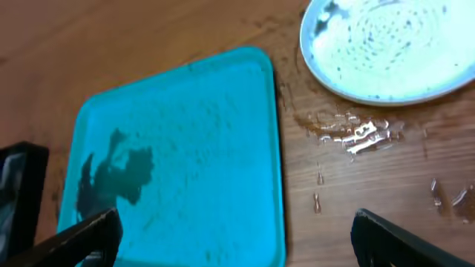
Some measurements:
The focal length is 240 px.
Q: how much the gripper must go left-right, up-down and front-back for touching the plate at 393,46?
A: Right by 6.4 inches, up by 2.0 inches, forward by 7.5 inches.
